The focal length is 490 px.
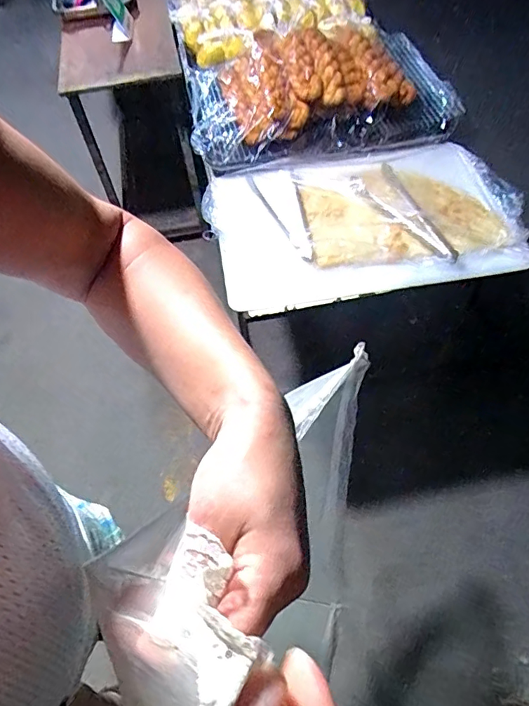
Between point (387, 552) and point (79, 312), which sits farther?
point (79, 312)

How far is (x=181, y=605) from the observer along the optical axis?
0.742 ft

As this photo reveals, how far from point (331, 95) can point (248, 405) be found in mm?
1044

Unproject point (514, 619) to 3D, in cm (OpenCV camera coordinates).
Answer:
(66.7, 71.0, 129.8)

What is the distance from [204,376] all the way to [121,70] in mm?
1423

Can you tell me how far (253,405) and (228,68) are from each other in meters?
1.184

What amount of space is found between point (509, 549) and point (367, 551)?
1.314ft

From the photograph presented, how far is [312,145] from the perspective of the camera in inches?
44.70

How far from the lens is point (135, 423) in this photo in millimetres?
1668

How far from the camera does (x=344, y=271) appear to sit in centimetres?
93.2

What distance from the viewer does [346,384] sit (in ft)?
2.702

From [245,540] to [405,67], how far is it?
1.317 m

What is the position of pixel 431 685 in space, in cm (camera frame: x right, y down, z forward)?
(42.7, 84.9, 124.2)

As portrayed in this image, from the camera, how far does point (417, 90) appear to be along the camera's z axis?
1.201m

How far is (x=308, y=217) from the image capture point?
3.325 ft

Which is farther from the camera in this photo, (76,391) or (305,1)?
(76,391)

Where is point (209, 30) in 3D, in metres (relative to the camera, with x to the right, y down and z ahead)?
(-0.148, -0.868, 1.312)

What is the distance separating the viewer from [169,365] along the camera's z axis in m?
0.347

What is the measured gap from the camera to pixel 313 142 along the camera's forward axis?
1168 millimetres

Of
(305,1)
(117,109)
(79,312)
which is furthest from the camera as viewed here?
(117,109)

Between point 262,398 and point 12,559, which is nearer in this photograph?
point 262,398

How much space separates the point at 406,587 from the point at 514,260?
37.31 inches

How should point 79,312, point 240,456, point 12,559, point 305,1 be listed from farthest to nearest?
1. point 79,312
2. point 305,1
3. point 12,559
4. point 240,456
